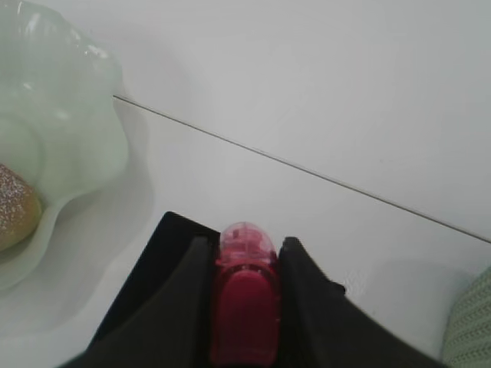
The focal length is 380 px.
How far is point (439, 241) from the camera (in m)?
0.27
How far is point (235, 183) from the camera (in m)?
0.27
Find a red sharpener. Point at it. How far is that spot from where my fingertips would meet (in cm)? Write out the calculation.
Where the fingertips would meet: pixel (243, 248), depth ≈ 12.1 cm
Red sharpener: pixel (244, 307), depth ≈ 9.8 cm
Forward = object depth - fingertip depth = 9.8 - 12.1 = -2.3 cm
Right of the fingertips ≈ 0.0 cm
Down from the fingertips ≈ 1.0 cm
Straight-line distance = √(forward² + right² + down²) = √((-2.3)² + 0.0² + 1.0²) = 2.5 cm
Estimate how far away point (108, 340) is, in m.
0.07
